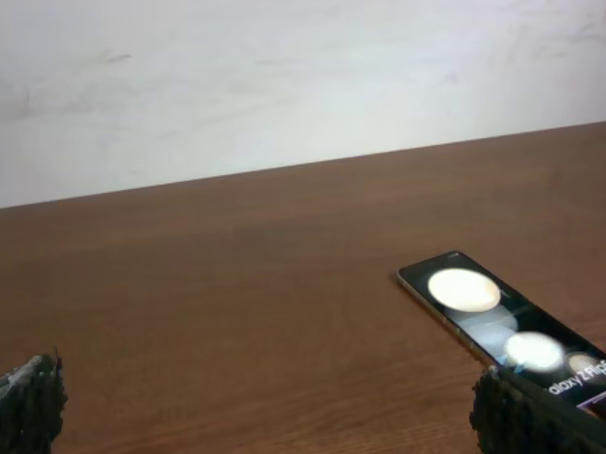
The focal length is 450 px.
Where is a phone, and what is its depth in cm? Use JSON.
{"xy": [505, 327], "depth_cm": 32.8}
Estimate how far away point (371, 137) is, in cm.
64.0
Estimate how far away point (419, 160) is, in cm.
62.4
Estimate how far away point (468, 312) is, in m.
0.35
